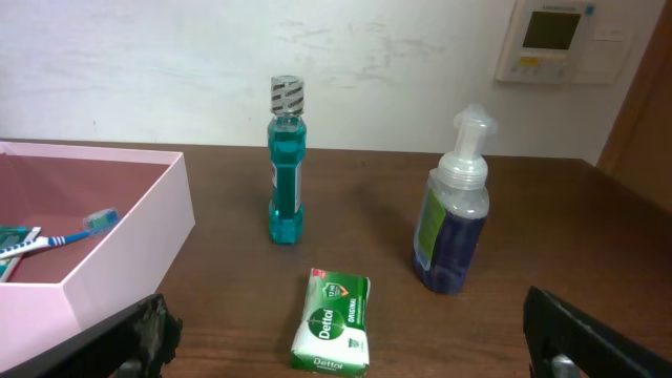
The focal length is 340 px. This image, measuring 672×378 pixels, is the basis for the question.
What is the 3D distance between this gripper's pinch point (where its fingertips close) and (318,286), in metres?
0.202

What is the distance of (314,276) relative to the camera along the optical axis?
0.302 metres

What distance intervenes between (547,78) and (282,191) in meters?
0.514

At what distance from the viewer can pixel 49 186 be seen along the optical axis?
37.7 cm

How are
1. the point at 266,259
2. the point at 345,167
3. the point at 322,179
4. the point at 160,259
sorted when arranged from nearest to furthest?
the point at 160,259
the point at 266,259
the point at 322,179
the point at 345,167

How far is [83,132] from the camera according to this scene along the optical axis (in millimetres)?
596

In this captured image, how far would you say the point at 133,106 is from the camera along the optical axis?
576 mm

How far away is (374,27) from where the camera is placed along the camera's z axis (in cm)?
53.3

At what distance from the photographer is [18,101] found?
562mm

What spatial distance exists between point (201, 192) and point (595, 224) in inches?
21.57

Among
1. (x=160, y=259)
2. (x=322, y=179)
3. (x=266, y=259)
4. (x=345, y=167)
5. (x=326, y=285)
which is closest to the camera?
(x=326, y=285)

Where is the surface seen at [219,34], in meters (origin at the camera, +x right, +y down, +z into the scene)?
(-0.175, -0.238, 0.525)

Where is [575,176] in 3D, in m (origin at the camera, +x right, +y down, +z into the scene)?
(0.432, -0.019, 0.600)

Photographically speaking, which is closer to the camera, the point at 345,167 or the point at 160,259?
the point at 160,259

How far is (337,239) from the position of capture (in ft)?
1.314

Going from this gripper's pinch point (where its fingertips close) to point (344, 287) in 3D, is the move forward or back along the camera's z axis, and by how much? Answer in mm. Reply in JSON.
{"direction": "forward", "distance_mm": 197}

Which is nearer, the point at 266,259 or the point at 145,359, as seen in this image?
the point at 145,359

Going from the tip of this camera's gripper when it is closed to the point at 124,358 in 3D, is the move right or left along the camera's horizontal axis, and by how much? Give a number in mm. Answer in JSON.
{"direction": "left", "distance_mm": 47}

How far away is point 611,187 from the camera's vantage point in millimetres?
575

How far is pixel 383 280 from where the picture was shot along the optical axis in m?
0.346

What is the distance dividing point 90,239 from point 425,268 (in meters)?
0.357

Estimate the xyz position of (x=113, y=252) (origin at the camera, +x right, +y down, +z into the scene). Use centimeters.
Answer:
(-15.7, 4.6, 24.2)

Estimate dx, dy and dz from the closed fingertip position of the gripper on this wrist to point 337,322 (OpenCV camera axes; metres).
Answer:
(0.004, 0.068, 0.163)

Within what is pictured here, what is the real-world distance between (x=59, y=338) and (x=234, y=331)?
11.7cm

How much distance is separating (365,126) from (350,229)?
0.258 metres

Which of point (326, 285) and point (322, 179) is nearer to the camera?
point (326, 285)

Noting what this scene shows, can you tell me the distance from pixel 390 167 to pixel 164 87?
40.0cm
